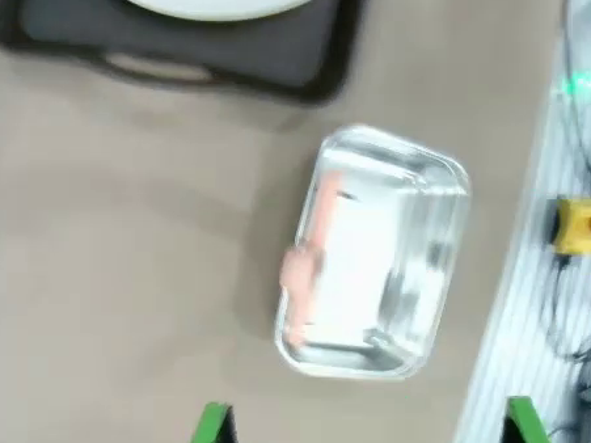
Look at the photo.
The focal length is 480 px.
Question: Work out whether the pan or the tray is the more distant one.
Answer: pan

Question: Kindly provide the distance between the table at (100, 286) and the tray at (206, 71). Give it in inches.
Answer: 7.2

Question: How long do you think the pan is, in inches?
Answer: 7.5

